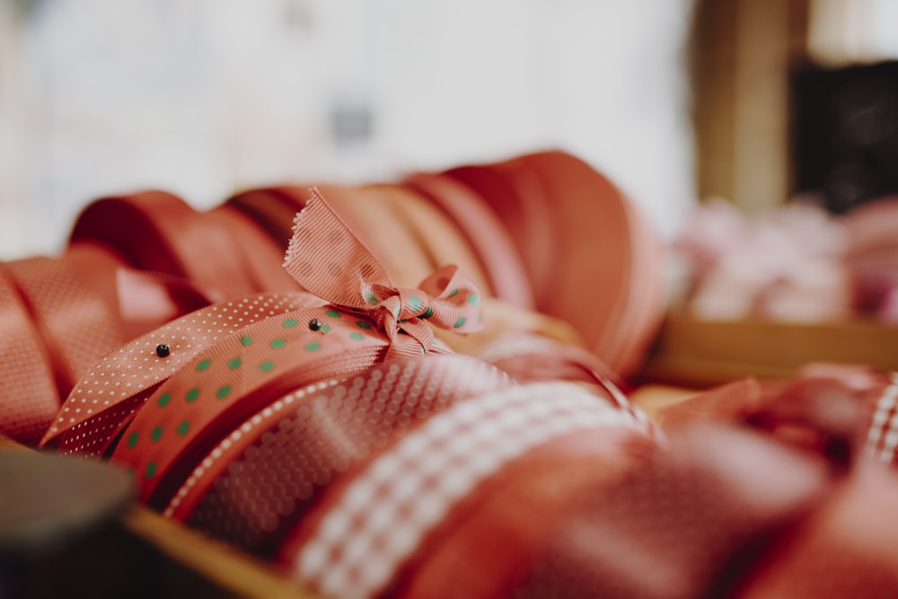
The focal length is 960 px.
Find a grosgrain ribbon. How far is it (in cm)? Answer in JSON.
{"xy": [374, 286], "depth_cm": 24.8}
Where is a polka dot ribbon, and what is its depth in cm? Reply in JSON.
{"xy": [151, 367], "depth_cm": 24.3}
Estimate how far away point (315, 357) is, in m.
0.224
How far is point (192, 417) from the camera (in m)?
0.220
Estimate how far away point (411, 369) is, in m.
0.219
